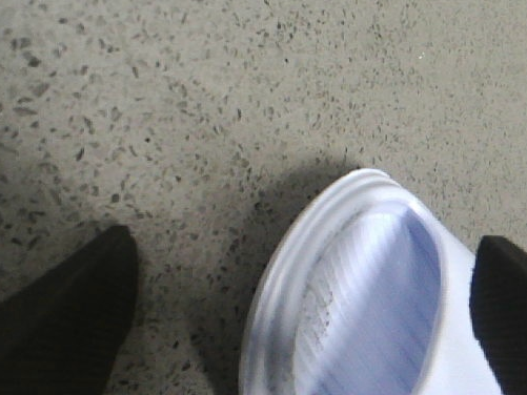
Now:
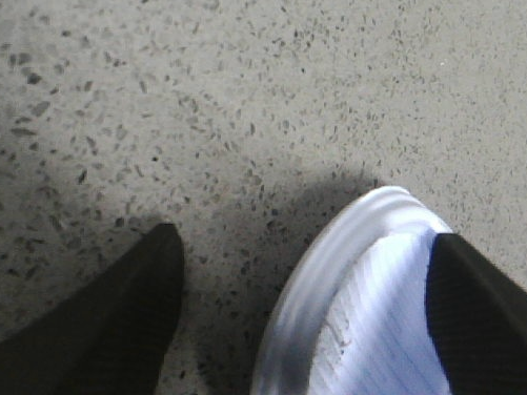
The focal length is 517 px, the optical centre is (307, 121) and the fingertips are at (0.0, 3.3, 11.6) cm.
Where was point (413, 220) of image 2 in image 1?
[392, 200]
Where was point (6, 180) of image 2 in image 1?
[10, 155]
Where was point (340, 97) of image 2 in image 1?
[322, 86]
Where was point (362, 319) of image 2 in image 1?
[345, 294]
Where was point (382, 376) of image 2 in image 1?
[366, 350]
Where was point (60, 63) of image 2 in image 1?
[58, 48]
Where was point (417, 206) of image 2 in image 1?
[395, 188]
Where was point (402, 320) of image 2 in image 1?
[384, 297]
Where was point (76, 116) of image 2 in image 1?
[73, 97]
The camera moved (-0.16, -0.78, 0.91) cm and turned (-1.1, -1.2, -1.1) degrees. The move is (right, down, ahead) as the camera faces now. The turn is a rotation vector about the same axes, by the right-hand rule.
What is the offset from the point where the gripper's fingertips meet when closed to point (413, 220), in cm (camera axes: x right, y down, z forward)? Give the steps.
Same point in image 1: (392, 200)
Lens distortion: small
Without the rotation = (392, 200) rotated by (1.1, 1.2, 1.1) degrees = (401, 192)
Disparity in y = 192 - 220 = -28 px
Pixels from centre = 192 - 121 = 71 px
Depth = (focal length · move down - pixels from centre · move ahead) / disparity = (517 · (-0.78) - 71 · 0.91) / (-28) = (-403.26 - 64.61) / (-28) = -467.87 / (-28) = 16.7 cm
Right of the camera = (x - centre x) · depth / focal length = (413 - 307) · 16.7 / 517 = 3.4 cm
Down from the camera = (y - centre y) · depth / focal length = (220 - 121) · 16.7 / 517 = 3.2 cm
Offset = (right, down, depth) - fingertips = (3.4, 3.2, 16.7) - (0.0, 3.3, 11.6) = (3.4, -0.1, 5.1) cm
Between the fingers? no
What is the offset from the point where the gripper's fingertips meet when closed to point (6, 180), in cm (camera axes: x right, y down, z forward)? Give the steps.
Same point in image 1: (10, 155)
Lens distortion: small
Without the rotation = (10, 155) rotated by (1.1, 1.2, 1.1) degrees = (24, 139)
Disparity in y = 139 - 180 = -41 px
Pixels from centre = 139 - 121 = 18 px
Depth = (focal length · move down - pixels from centre · move ahead) / disparity = (517 · (-0.78) - 18 · 0.91) / (-41) = (-403.26 - 16.38) / (-41) = -419.64 / (-41) = 10.2 cm
Right of the camera = (x - centre x) · depth / focal length = (6 - 307) · 10.2 / 517 = -5.9 cm
Down from the camera = (y - centre y) · depth / focal length = (180 - 121) · 10.2 / 517 = 1.2 cm
Offset = (right, down, depth) - fingertips = (-5.9, 1.2, 10.2) - (0.0, 3.3, 11.6) = (-5.9, -2.1, -1.4) cm
Between the fingers? no
